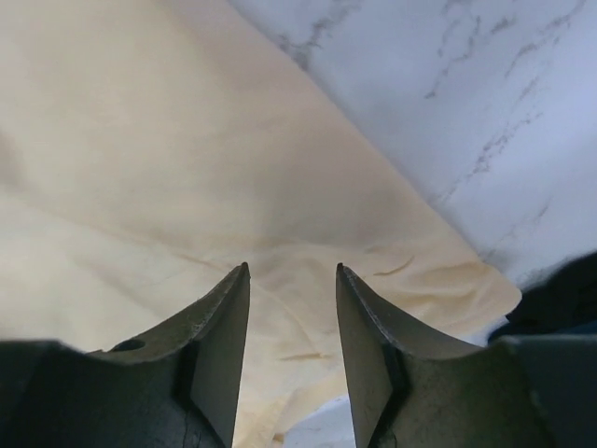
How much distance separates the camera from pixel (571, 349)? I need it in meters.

0.033 meters

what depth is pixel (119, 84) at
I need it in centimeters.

12.3 centimeters

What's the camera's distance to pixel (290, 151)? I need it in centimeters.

14.9 centimeters

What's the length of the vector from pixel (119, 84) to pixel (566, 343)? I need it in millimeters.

137 millimeters

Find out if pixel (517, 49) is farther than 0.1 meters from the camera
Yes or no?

yes

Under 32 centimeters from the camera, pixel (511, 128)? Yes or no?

yes

